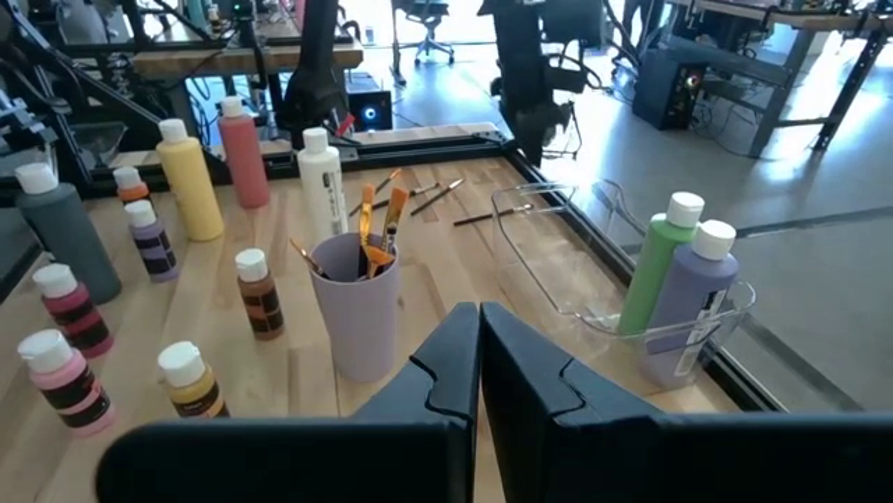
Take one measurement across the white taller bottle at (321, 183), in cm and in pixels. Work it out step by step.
Physical size ≈ 4.5 cm
Endpoints: (304, 187), (341, 180)
Size in the image = sqrt((341 - 304)^2 + (187 - 180)^2) = 38 px
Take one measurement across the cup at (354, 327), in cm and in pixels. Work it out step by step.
Physical size ≈ 14.4 cm
Endpoints: (354, 232), (354, 380)
Size in the image = 380 - 232 = 148 px
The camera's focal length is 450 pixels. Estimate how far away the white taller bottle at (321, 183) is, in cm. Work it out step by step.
Depth = focal length * physical size / size in the image = 450 * 4.5 / 38 = 53.3 cm
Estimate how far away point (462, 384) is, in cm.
6.6
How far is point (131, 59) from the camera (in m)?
1.49
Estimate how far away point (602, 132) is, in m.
3.19
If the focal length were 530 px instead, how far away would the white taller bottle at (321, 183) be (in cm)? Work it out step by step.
Depth = focal length * physical size / size in the image = 530 * 4.5 / 38 = 62.8 cm
